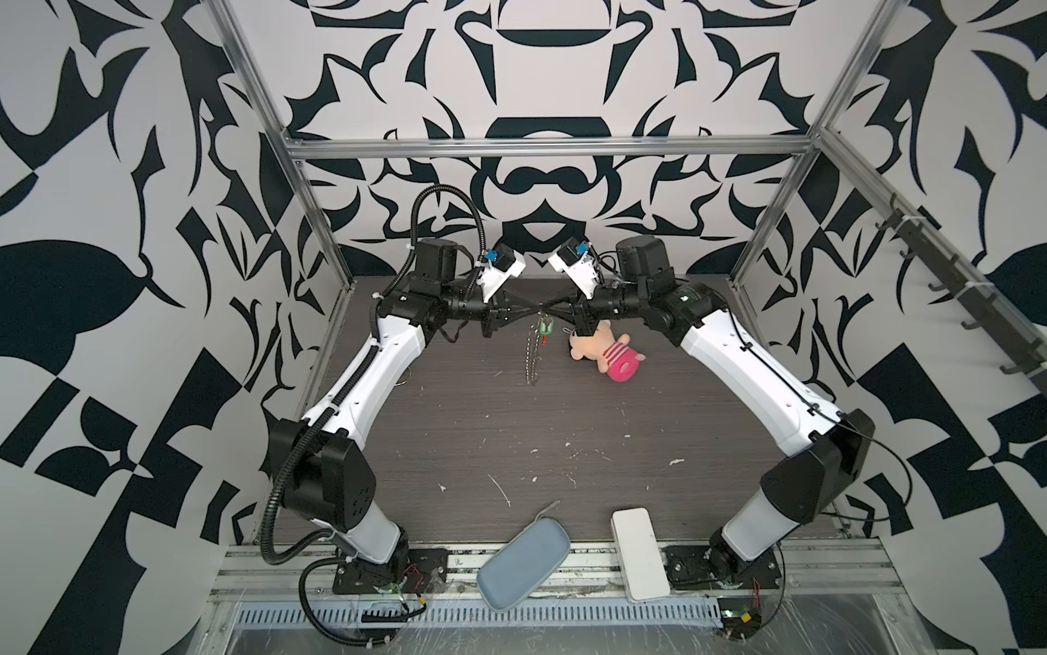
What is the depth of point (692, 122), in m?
0.945
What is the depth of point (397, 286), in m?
0.636
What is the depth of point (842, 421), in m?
0.450
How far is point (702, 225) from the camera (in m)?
1.162
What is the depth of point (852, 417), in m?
0.452
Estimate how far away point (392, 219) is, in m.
1.130
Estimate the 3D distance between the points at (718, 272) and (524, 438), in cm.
81.5
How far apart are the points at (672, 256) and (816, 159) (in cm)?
40.7
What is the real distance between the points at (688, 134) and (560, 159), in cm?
30.0
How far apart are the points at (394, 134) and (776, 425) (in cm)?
93.7
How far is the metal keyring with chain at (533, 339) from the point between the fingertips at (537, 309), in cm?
8.1
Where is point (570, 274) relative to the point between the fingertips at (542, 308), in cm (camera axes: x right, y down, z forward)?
4.0, -4.9, -8.7
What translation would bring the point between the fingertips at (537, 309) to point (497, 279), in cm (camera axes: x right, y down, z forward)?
-6.7, -4.5, -7.4
